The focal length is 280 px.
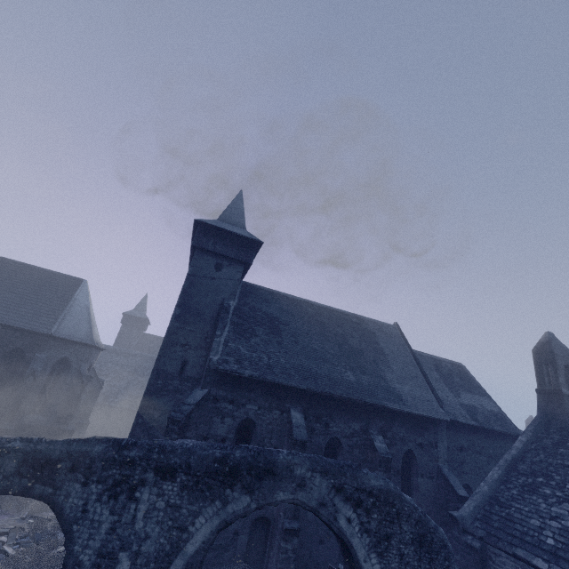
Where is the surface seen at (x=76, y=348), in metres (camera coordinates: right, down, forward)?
(-14.10, 4.38, 19.33)

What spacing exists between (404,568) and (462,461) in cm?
974

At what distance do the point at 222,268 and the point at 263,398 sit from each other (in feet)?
26.1

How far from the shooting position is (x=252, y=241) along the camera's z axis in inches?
717

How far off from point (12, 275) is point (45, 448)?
62.7 feet

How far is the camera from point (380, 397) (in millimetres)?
15023

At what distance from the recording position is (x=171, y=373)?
14.4 metres

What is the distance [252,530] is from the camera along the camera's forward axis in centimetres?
1138

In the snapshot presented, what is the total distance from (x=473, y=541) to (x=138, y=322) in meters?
49.8

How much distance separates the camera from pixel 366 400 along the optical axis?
562 inches

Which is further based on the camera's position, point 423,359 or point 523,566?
point 423,359

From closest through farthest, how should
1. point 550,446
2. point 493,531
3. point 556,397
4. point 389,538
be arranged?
point 389,538 → point 493,531 → point 550,446 → point 556,397

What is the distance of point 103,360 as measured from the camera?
34656mm

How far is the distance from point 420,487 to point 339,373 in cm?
666

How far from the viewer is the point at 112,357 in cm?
3556

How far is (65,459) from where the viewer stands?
7445 mm

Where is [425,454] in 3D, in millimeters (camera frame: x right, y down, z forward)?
(7348, 8878, 14836)

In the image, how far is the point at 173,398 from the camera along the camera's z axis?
46.2ft

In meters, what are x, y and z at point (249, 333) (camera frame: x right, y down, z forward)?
(-1.89, 2.65, 15.27)

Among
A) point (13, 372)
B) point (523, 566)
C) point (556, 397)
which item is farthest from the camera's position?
point (13, 372)

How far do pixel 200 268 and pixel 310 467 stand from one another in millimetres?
11893

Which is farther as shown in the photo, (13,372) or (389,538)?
(13,372)

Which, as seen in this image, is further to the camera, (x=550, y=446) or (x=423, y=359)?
(x=423, y=359)
